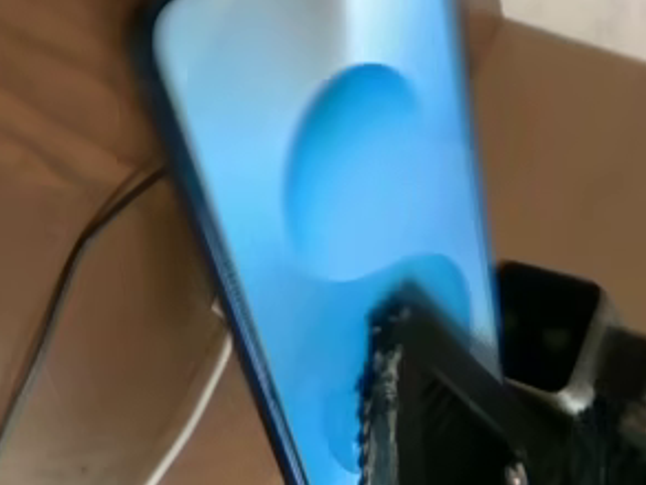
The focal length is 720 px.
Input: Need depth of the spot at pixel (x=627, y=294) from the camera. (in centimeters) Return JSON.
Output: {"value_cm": 82.5}
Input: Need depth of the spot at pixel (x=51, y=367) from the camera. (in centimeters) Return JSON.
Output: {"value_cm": 36.9}
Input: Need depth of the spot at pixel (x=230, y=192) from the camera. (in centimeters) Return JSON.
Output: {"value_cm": 12.2}
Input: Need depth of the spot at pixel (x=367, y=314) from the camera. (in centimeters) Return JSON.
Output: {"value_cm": 15.8}
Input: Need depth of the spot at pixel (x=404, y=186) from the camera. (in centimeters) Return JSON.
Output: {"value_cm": 15.4}
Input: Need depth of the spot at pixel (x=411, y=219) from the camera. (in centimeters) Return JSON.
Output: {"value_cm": 15.9}
